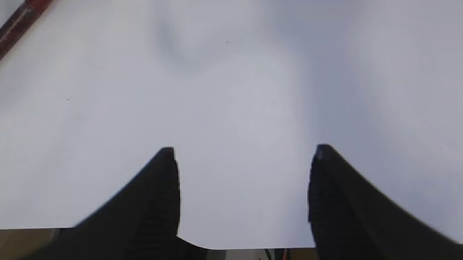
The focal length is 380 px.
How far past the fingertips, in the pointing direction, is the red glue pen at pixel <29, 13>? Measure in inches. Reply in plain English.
The red glue pen at pixel <29, 13> lies ahead of the gripper tips, along the gripper axis, by 7.0 inches.

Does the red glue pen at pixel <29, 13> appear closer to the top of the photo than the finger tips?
Yes.

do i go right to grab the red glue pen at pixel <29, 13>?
no

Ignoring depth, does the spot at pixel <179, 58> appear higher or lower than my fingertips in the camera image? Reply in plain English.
In the camera image, the spot at pixel <179, 58> appears higher than the fingertips.

